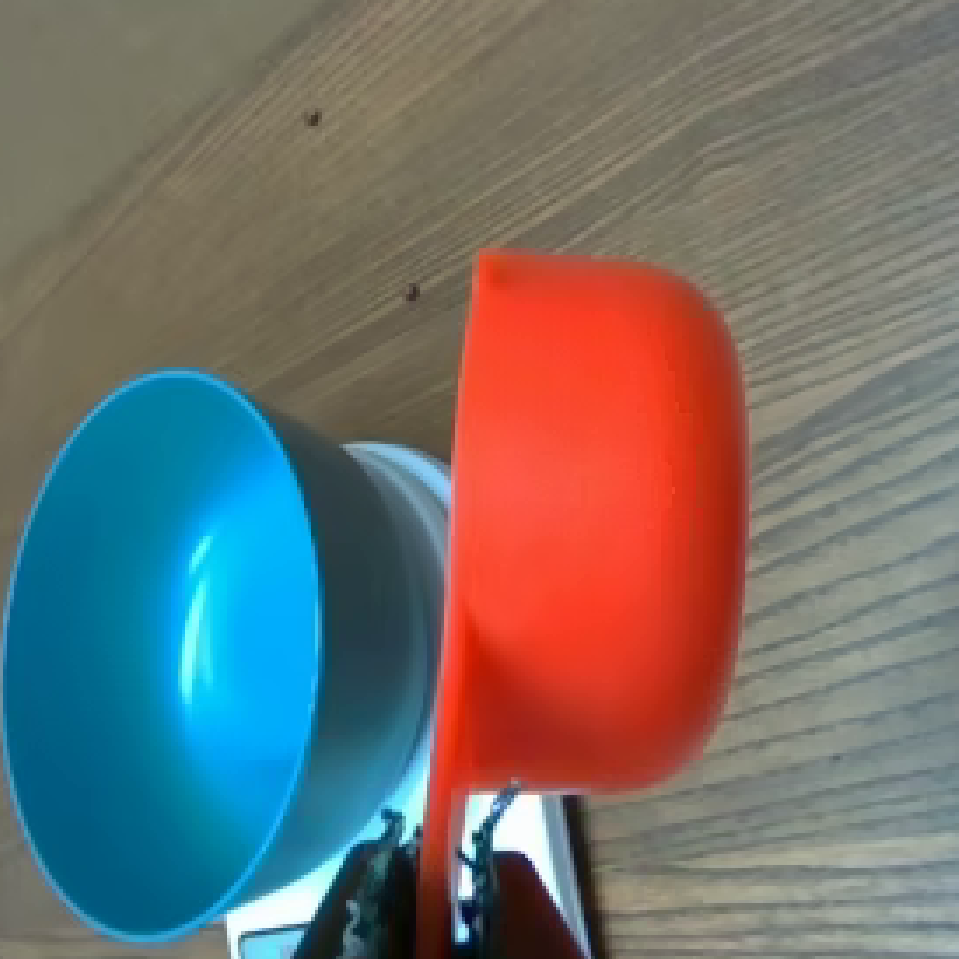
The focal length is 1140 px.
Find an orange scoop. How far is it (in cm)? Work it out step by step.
Location: (600, 474)
Opposite edges: (444, 654), (730, 677)
Apparent size = √((730 − 444)² + (677 − 654)²) = 287 px
Actual size ≈ 2.4 cm
Distance = focal length × actual size ÷ apparent size = 1140 × 2.4 ÷ 287 = 9.5 cm
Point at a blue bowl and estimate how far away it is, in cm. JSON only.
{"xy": [218, 645], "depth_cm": 41.4}
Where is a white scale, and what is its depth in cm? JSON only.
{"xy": [421, 526], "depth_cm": 35.3}
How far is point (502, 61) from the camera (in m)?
0.42
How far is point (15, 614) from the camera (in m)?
0.39
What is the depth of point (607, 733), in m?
0.09
